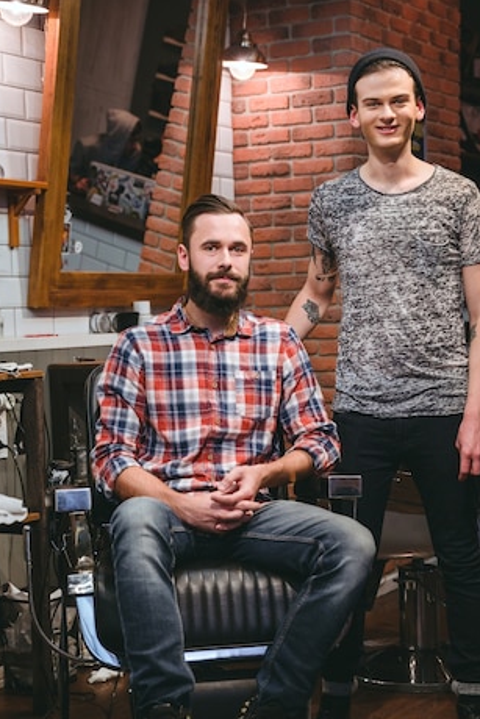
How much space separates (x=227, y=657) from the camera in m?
2.55

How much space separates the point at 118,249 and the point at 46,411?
2.33 feet

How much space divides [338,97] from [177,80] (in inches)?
24.7

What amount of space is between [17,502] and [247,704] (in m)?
1.25

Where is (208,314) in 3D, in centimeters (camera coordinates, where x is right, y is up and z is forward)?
(-7, 11, 291)

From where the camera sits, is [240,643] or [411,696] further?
[411,696]

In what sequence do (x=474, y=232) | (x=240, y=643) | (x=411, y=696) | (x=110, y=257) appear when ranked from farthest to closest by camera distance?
1. (x=110, y=257)
2. (x=411, y=696)
3. (x=474, y=232)
4. (x=240, y=643)

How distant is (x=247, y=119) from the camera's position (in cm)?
497

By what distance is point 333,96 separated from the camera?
186 inches

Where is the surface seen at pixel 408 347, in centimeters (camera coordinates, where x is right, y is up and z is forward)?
(42, 3, 304)

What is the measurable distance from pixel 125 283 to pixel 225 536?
6.14 ft

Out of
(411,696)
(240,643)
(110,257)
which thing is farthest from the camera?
(110,257)

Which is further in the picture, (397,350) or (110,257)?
(110,257)

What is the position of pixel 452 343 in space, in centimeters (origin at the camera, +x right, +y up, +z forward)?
(54, 4, 307)

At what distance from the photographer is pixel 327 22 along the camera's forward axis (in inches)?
187

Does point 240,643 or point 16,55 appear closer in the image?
point 240,643

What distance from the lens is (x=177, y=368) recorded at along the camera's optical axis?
286 cm

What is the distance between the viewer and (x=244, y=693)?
2.49 m

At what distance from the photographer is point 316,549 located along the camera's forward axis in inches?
102

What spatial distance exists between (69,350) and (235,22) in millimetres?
1697

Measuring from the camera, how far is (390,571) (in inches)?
197

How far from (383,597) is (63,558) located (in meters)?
2.17

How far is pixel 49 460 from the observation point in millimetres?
3912
